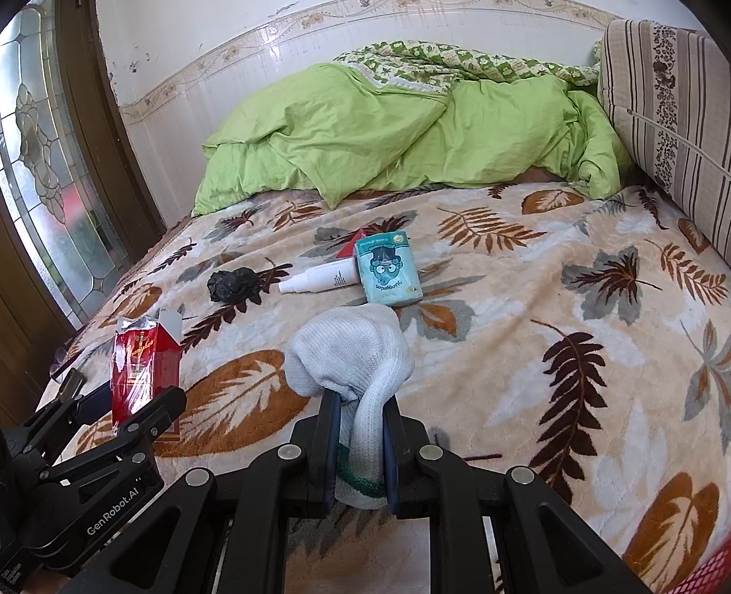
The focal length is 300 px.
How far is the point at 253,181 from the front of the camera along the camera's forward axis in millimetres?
622

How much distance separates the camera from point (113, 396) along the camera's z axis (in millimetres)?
143

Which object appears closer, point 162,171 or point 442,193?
point 442,193

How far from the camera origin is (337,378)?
0.365 ft

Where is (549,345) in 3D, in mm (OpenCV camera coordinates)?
(157, 39, 219)

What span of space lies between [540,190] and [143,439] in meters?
0.67

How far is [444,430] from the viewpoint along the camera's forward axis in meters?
0.18

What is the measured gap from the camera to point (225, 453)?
190 millimetres

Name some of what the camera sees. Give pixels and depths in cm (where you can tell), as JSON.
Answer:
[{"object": "glazed door", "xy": [41, 172]}, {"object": "white sock", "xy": [351, 353], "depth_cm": 11.4}, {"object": "red mesh basket", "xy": [703, 579]}]

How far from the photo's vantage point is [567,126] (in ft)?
1.59

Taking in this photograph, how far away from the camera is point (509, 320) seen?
0.25 metres

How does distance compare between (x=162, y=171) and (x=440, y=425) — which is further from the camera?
(x=162, y=171)

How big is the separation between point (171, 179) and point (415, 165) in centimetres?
103.7

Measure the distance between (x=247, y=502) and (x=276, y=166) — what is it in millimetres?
658

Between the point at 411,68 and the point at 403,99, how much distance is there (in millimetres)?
120

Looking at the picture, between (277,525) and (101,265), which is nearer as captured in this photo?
(277,525)

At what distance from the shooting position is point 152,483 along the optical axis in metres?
0.09

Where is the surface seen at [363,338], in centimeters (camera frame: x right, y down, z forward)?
(-0.1, 1.6, 11.6)
